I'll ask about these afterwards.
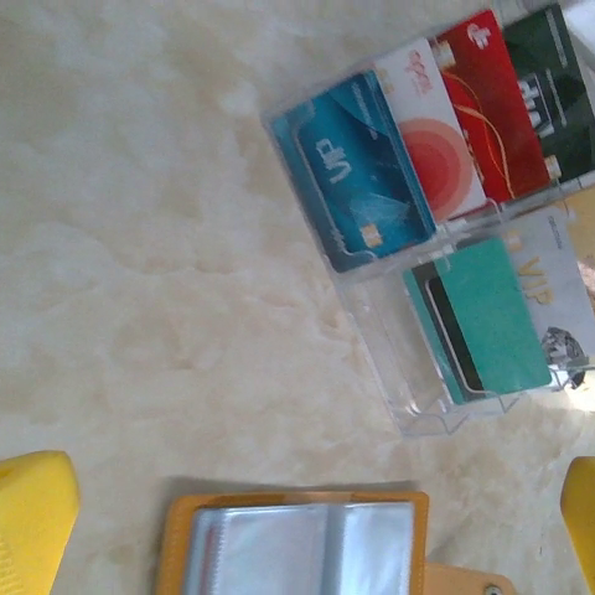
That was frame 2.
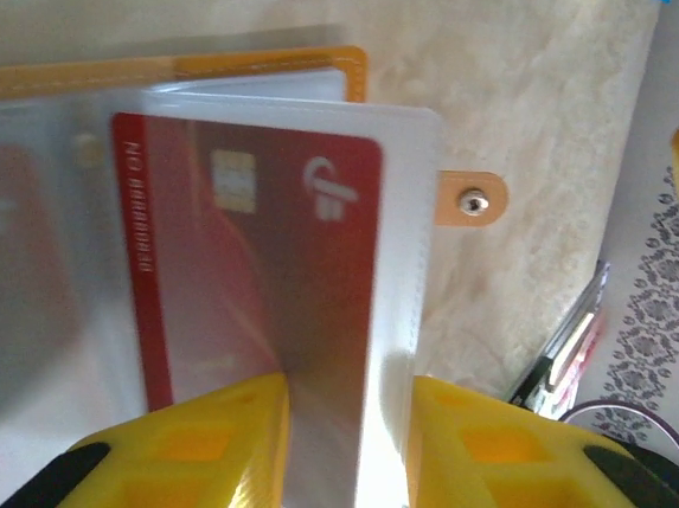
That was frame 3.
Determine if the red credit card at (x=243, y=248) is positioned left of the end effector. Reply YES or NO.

YES.

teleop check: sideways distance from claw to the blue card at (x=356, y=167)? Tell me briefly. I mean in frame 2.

18 mm to the right.

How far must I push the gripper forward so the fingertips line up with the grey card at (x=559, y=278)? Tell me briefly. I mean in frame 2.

167 mm more.

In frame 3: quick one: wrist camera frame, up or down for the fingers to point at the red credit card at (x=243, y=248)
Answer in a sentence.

It's up.

